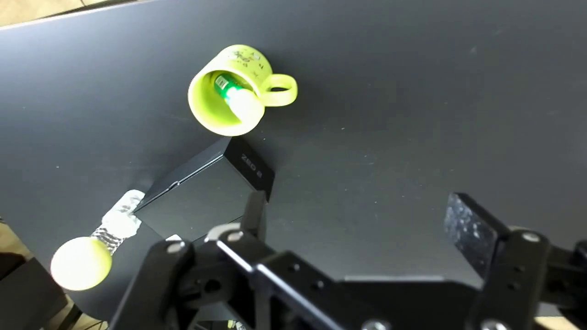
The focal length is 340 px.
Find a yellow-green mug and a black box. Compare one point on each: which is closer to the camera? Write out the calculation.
Yellow-green mug: at (241, 61), depth ≈ 38.9 cm
Black box: at (194, 200), depth ≈ 49.7 cm
Comparison: 38.9 < 49.7
Closer: yellow-green mug
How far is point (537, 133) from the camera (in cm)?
47.5
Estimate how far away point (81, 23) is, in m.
0.449
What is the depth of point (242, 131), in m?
0.407
